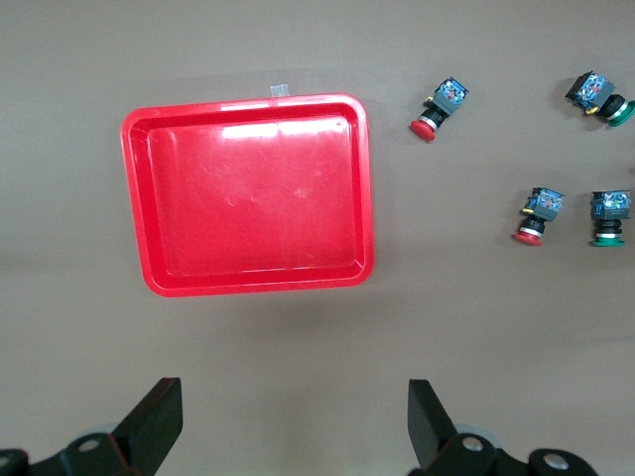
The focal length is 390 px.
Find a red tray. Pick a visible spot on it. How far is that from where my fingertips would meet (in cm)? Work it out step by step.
Where the fingertips would meet: pixel (296, 387), depth ≈ 16.4 cm
Red tray: pixel (250, 190), depth ≈ 54.9 cm
Forward = object depth - fingertip depth = 54.9 - 16.4 = 38.5 cm
Right of the fingertips ≈ -9.0 cm
Down from the fingertips ≈ -13.6 cm
Straight-line distance = sqrt(forward^2 + right^2 + down^2) = sqrt(38.5^2 + (-9.0)^2 + (-13.6)^2) = 41.8 cm
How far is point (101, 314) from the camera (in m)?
0.59
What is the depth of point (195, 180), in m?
0.55
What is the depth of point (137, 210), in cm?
52.8
